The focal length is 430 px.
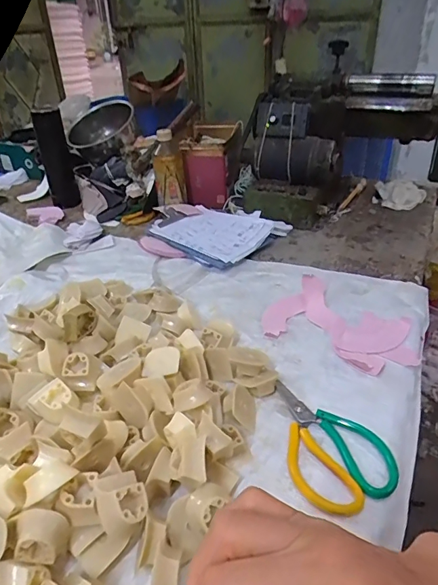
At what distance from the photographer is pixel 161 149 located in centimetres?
89.5

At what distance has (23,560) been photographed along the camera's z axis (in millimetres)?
336

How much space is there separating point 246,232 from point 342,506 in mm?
530

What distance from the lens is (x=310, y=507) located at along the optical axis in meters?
0.396

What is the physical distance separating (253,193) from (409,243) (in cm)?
31.3

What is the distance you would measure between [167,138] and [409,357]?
0.628 m

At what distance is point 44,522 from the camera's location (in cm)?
33.8

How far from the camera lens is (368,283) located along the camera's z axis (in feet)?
2.291

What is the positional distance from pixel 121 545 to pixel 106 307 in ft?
1.004

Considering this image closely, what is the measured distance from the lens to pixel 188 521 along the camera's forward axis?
373 mm

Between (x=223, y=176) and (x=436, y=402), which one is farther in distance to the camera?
(x=436, y=402)

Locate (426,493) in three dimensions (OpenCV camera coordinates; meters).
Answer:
(0.541, 0.525, 1.122)

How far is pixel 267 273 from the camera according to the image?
73.4 cm

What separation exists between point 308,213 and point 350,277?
18.9cm

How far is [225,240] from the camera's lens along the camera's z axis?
812 mm

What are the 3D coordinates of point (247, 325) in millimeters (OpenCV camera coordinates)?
(41, 47, 615)

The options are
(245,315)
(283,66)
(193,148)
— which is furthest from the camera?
(283,66)

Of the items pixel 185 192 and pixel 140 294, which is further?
pixel 185 192

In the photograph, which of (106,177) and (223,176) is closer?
(223,176)

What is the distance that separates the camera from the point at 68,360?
0.514 meters

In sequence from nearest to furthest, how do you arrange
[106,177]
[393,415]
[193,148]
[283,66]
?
[393,415] < [193,148] < [106,177] < [283,66]

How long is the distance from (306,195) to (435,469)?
85.9cm

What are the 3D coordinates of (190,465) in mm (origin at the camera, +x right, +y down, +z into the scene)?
(-26, 154, 381)
